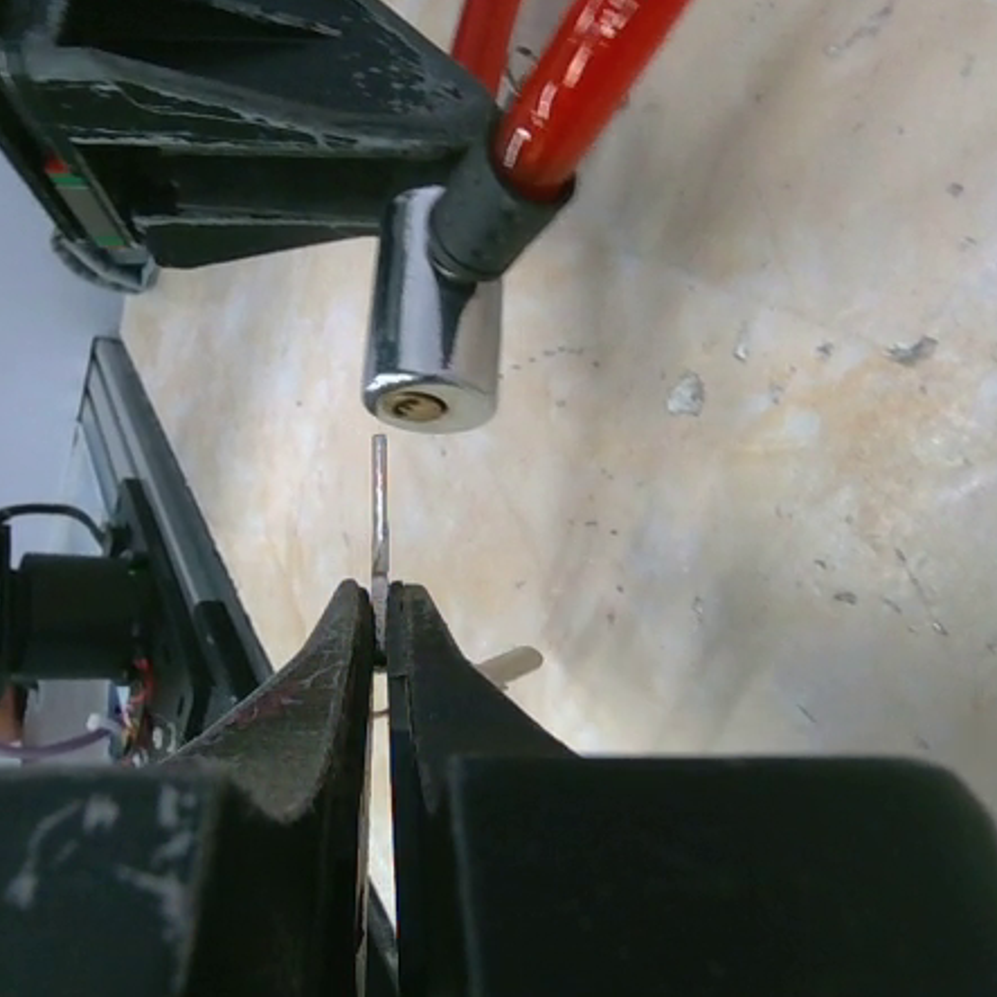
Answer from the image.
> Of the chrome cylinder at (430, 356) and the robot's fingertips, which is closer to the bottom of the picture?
the robot's fingertips
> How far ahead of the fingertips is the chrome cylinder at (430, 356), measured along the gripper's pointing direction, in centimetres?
3.1
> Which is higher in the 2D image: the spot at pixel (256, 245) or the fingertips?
the spot at pixel (256, 245)
